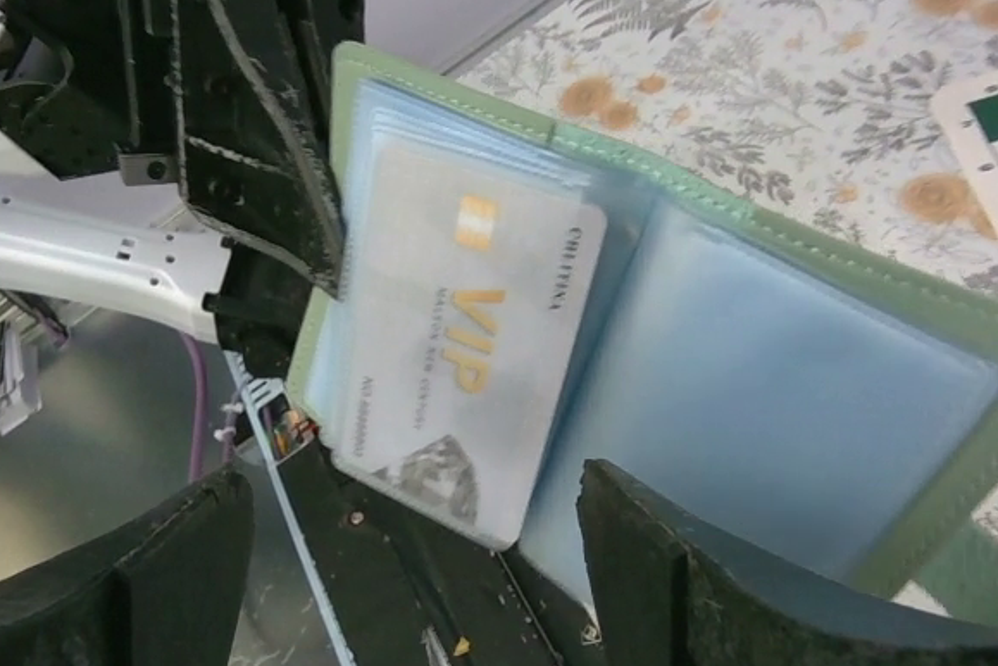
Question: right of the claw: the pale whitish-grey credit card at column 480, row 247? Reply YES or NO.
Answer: YES.

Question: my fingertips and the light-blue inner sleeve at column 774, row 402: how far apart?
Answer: Around 3in.

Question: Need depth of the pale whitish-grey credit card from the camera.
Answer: Around 6in.

